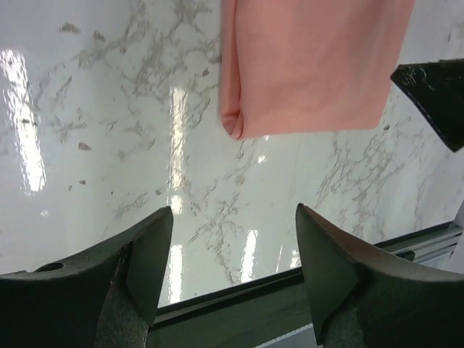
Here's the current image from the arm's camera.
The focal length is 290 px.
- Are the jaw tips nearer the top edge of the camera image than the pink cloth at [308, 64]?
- No.
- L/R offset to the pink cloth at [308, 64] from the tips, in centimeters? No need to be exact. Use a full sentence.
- To line the gripper up with the pink cloth at [308, 64], it needs to move 8 centimeters to the right.
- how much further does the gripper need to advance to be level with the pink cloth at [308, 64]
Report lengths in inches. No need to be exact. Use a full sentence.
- The along-axis distance from the fingertips to the pink cloth at [308, 64] works out to 8 inches.
